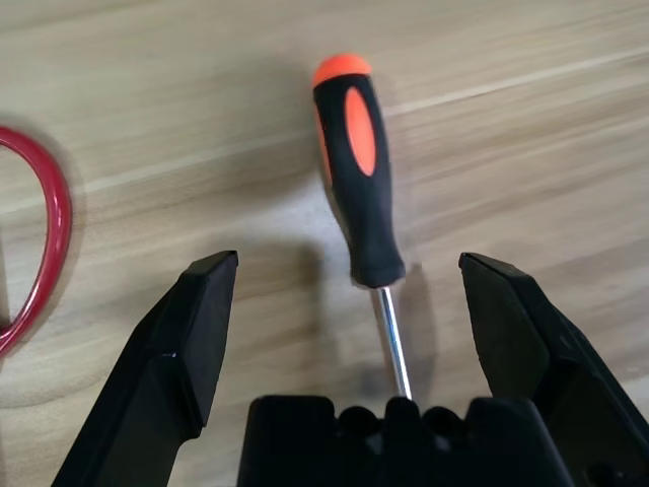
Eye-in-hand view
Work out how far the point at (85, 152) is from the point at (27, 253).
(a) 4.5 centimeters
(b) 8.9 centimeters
a
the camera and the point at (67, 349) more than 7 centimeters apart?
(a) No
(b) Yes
b
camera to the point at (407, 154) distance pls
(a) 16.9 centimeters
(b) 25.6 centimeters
a
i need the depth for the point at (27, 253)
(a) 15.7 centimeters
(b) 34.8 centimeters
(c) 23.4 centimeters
a
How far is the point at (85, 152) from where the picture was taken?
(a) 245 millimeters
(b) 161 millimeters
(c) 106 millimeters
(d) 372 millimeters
b
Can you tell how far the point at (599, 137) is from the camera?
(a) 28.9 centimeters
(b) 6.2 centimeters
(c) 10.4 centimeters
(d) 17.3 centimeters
d
